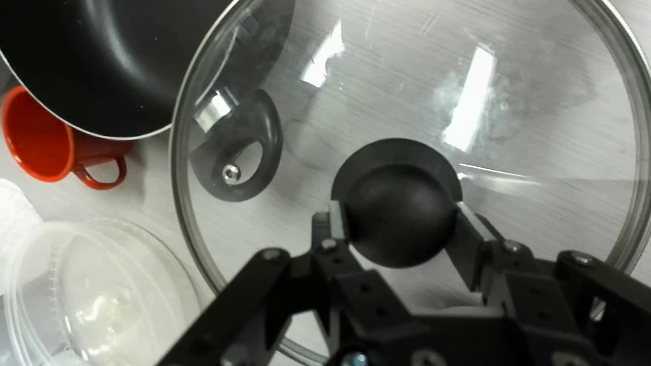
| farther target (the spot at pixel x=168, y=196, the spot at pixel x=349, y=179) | the spot at pixel x=168, y=196 |
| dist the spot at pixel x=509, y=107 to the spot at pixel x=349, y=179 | 7.6 in |
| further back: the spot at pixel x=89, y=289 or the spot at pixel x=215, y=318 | the spot at pixel x=89, y=289 |
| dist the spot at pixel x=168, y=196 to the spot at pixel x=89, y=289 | 7.9 in |
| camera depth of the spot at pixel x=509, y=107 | 11.6 in |
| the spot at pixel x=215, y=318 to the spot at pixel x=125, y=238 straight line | 15.7 in |
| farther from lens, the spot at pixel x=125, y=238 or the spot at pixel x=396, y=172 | the spot at pixel x=125, y=238 |
